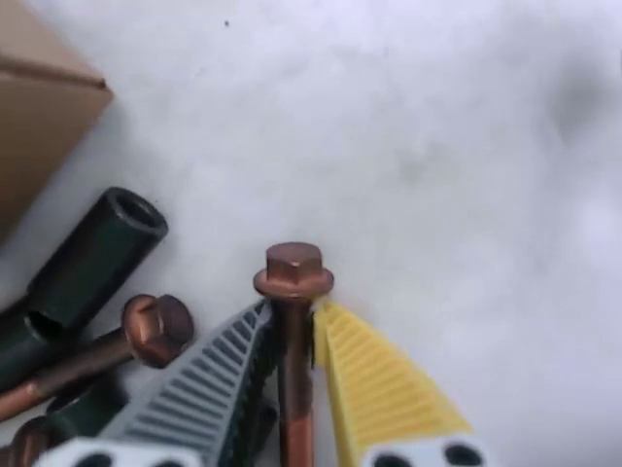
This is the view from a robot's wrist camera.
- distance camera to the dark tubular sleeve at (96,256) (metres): 0.12
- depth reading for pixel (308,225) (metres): 0.13
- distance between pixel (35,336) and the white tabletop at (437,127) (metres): 0.12
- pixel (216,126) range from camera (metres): 0.12
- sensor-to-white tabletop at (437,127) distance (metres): 0.12
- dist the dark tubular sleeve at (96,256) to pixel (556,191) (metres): 0.13
